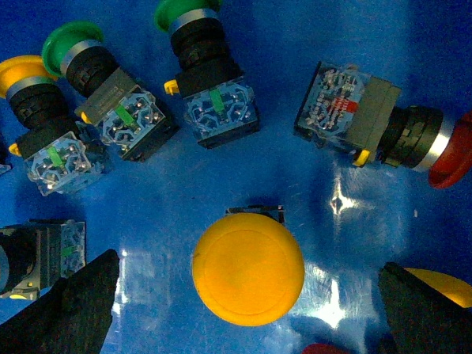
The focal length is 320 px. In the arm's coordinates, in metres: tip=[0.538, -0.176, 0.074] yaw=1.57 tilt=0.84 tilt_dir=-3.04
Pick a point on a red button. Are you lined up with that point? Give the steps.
Red button: at (449, 151)
Where the gripper would land if lowered vertically: (247, 261)
Gap right in the image ≈ 0.083 m
Gap up in the image ≈ 0.047 m
Image right, in the arm's axes = (cos(yaw), sin(yaw)) = (cos(1.57), sin(1.57)) = (0.001, 1.000)
Image up, in the arm's axes = (-sin(yaw), cos(yaw)) = (-1.000, 0.001)
Move = gap right * image right + gap up * image up = 0.083 * (0.001, 1.000) + 0.047 * (-1.000, 0.001) = (-0.047, 0.083) m
Goal = tip + move = (0.538, -0.176) + (-0.047, 0.083) = (0.491, -0.093) m
Length of the move = sqrt((-0.047)^2 + 0.083^2) = 0.095 m
Lined up (within 0.02 m)? 0.095 >= 0.02, so no
